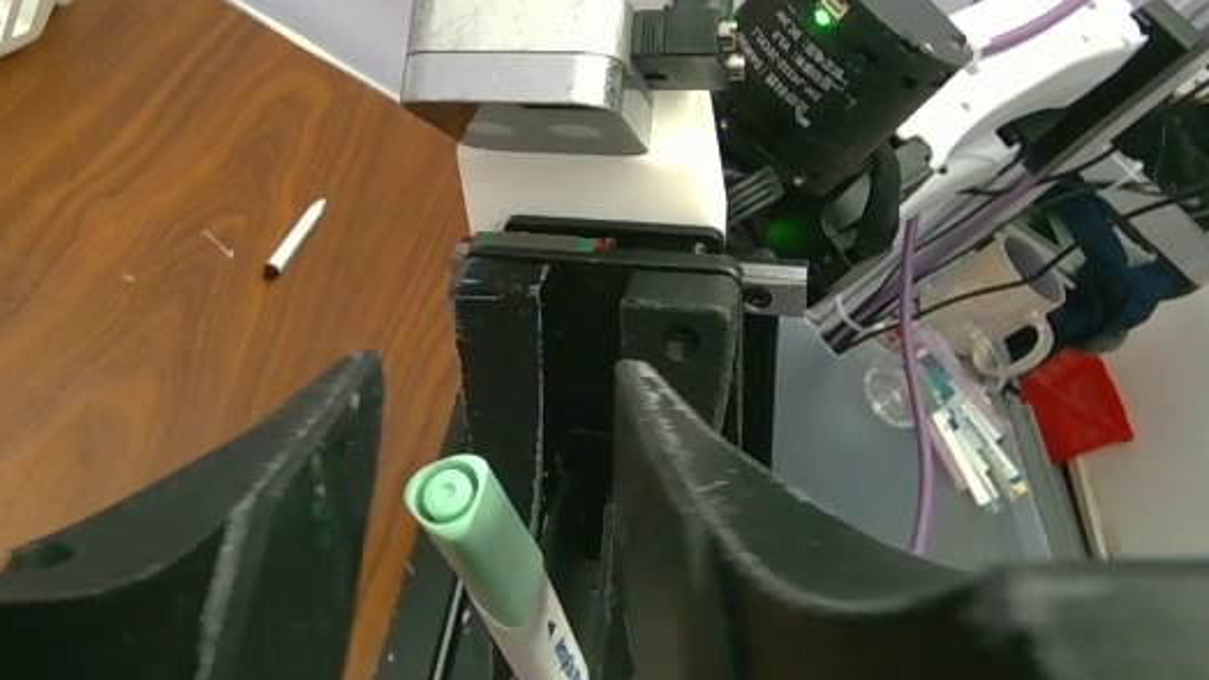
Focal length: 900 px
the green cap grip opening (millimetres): 12
